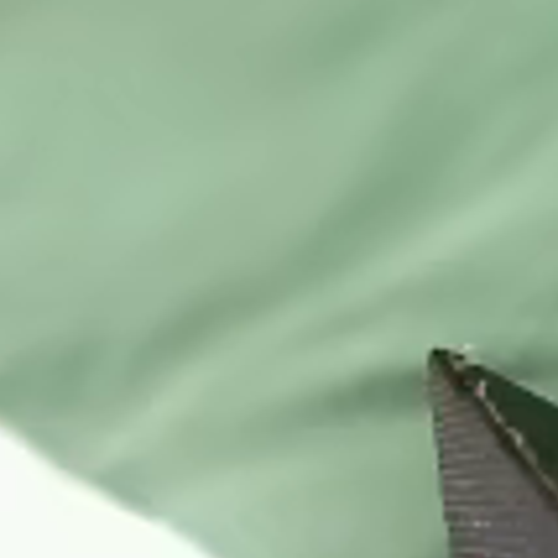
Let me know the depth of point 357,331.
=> 28.5 cm
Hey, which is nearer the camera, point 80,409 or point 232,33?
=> point 232,33
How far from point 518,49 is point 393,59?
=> 2.6 cm
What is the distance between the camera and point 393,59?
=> 23.0 cm
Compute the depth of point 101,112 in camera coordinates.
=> 21.8 cm
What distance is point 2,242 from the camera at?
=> 23.3 cm
